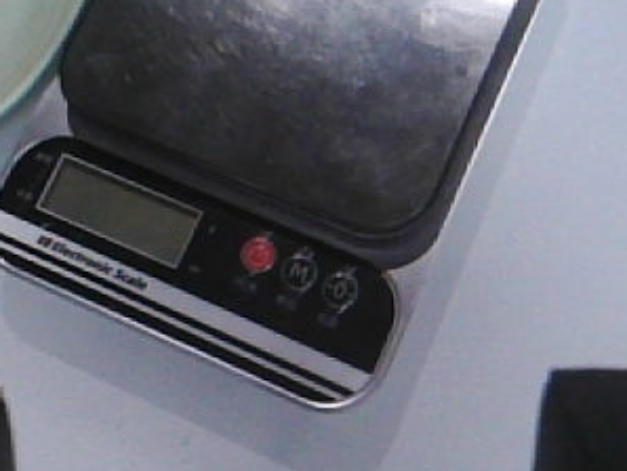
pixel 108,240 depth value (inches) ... 14
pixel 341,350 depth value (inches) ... 13
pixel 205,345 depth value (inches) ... 13
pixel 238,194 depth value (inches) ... 13
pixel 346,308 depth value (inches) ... 13
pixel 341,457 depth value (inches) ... 14
